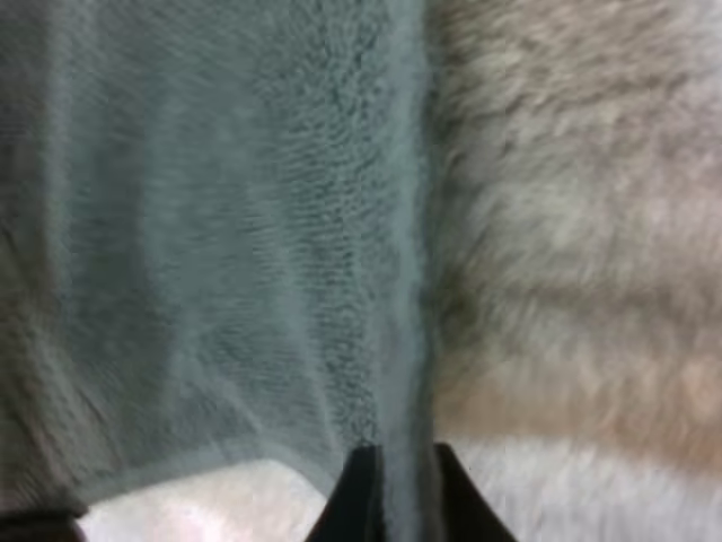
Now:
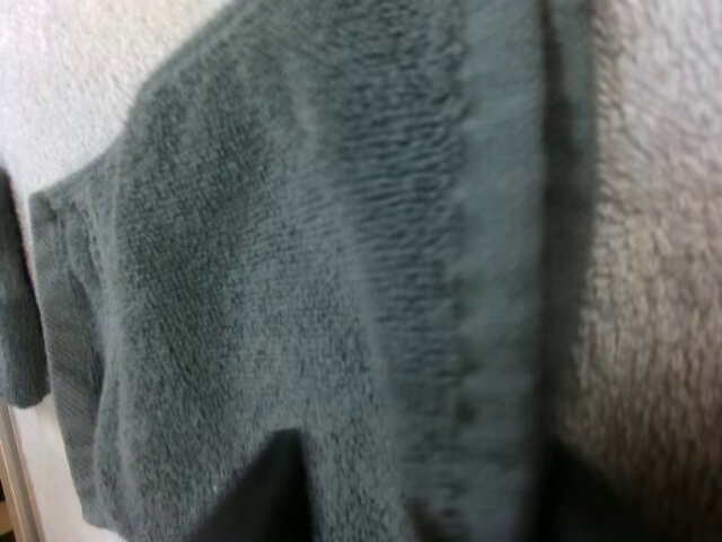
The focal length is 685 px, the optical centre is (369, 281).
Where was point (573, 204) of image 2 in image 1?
moved
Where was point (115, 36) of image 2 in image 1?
out of view
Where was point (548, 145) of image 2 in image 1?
moved
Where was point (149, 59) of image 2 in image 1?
out of view
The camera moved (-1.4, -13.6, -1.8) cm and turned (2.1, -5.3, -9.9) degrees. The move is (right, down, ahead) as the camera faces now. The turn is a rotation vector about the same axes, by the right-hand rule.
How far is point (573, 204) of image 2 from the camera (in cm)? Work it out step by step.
Same point in image 1: it moved, so can't triangulate
Depth by eye ≈ 8.5 cm
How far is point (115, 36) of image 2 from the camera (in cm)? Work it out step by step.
Same point in image 1: out of view, so can't triangulate
Depth by eye ≈ 17.8 cm
